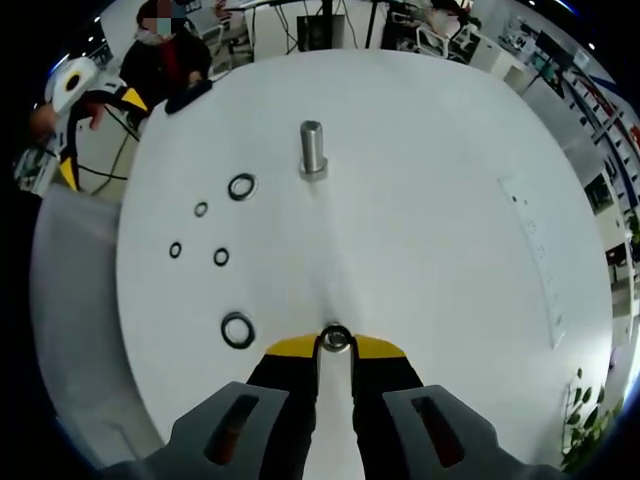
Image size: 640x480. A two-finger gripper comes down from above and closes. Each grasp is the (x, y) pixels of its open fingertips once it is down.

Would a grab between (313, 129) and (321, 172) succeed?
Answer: Yes

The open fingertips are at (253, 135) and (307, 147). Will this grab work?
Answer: No

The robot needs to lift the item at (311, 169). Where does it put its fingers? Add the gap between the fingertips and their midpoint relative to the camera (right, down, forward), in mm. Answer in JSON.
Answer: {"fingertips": [[296, 143], [330, 152]], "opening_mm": 35, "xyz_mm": [-14, -93, 188]}

